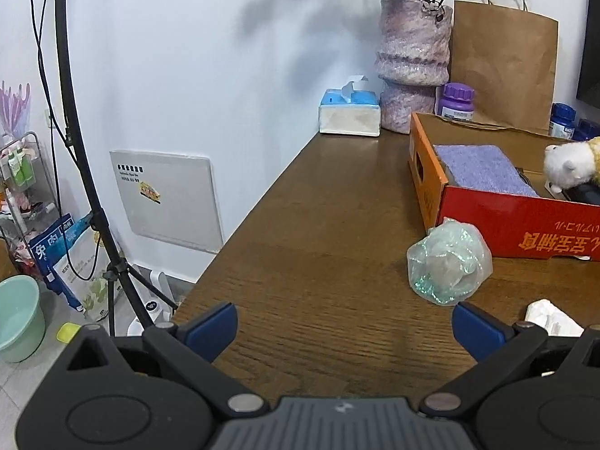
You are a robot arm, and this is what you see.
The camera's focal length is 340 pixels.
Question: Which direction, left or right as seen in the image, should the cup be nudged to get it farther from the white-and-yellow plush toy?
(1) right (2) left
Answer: (2) left

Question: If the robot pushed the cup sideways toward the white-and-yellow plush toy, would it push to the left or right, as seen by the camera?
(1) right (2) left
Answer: (1) right

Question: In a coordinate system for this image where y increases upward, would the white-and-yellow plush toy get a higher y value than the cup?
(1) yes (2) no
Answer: (1) yes

